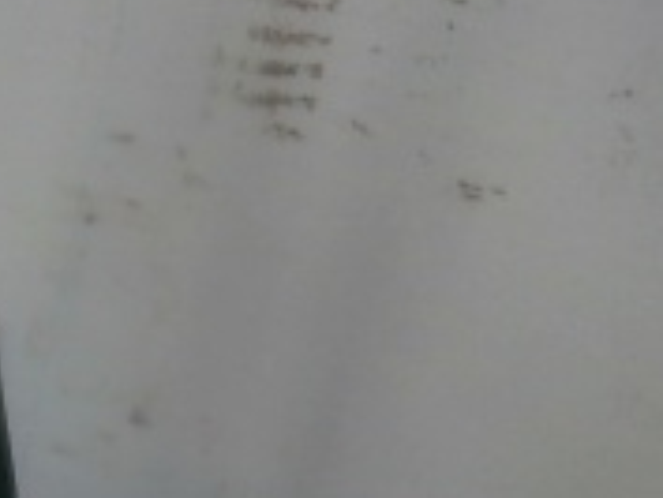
(1) Estimate how far the spot at 50,61 lies from the spot at 537,331 in the physical scene.
A. 36.7 cm
B. 20.0 cm
Solution: B. 20.0 cm
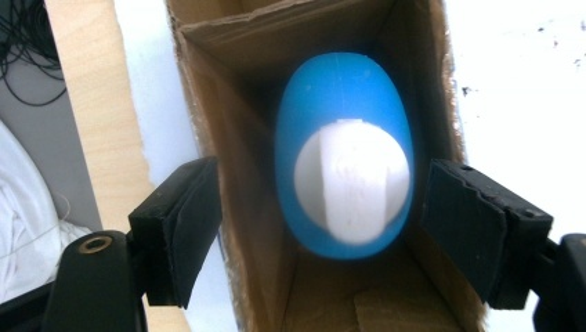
(2) Estimate how far the spot at 26,208 lies from the spot at 125,112 in the physical scene.
A. 150.8 cm
B. 74.1 cm
C. 105.7 cm
Solution: C. 105.7 cm
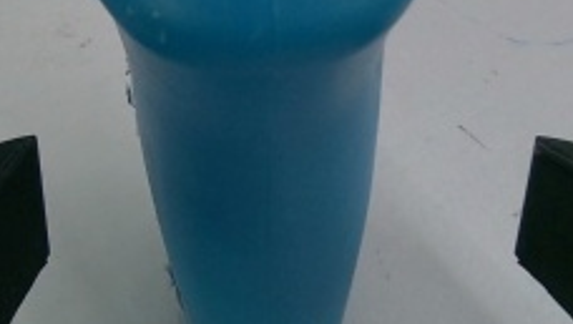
(3) Estimate how far the spot at 224,209 lies from the spot at 491,54 in the physical scene.
A. 38.0 cm
B. 22.8 cm
Solution: B. 22.8 cm
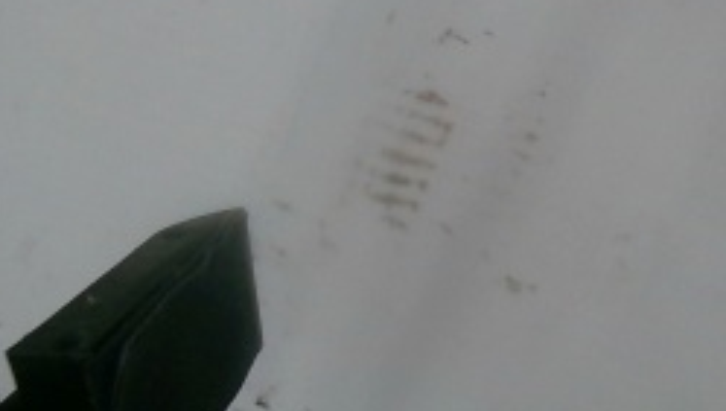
(4) Estimate how far the spot at 74,383 lies from the spot at 132,237 in the physical scene.
A. 45.8 cm
B. 20.7 cm
C. 30.8 cm
Solution: C. 30.8 cm
